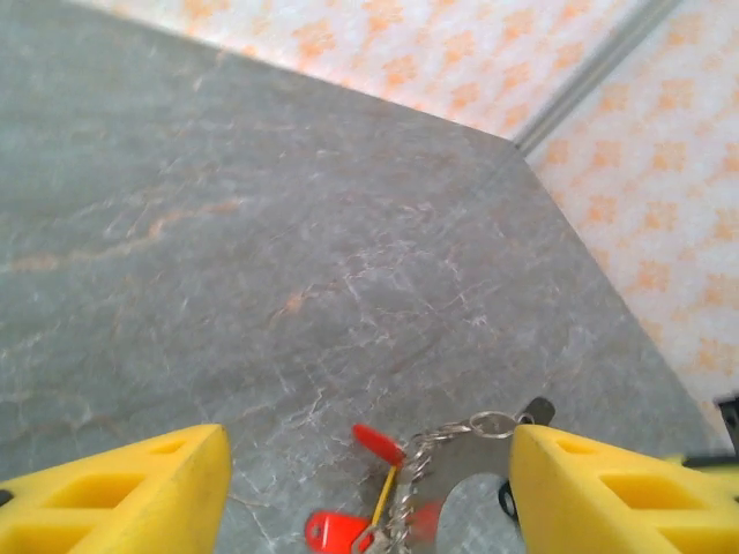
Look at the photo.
(1) How big is the sideways gap from the hand to the red tag at pixel (378, 441), and which way in centimeters?
Solution: Right: 0.6 centimetres
(2) How far should I advance the hand so its fingertips are level with the red tag at pixel (378, 441) in centimeters?
Solution: 16.1 centimetres
